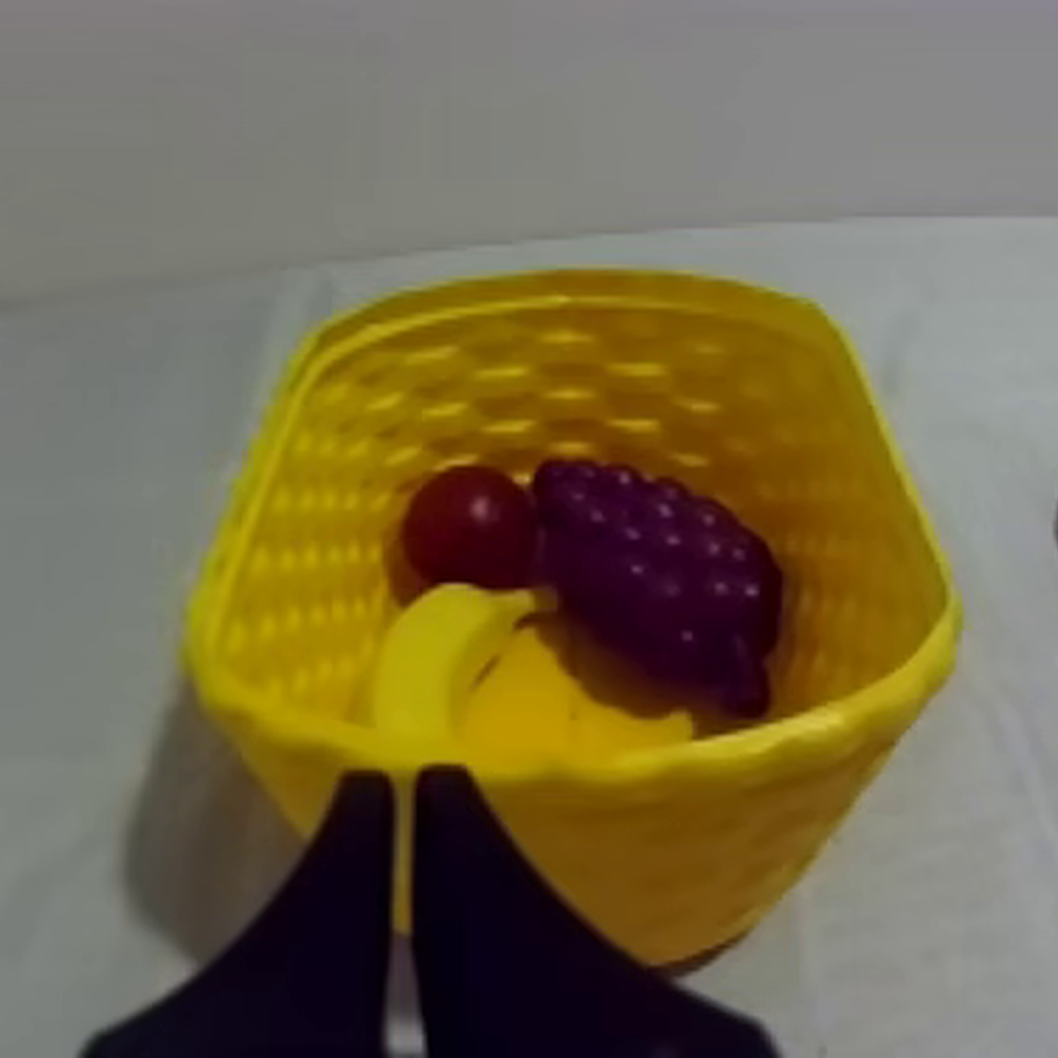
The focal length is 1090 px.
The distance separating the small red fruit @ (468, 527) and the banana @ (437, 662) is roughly 0.065 m.
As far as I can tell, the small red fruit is 0.390 m from the camera.
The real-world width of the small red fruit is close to 0.049 m.
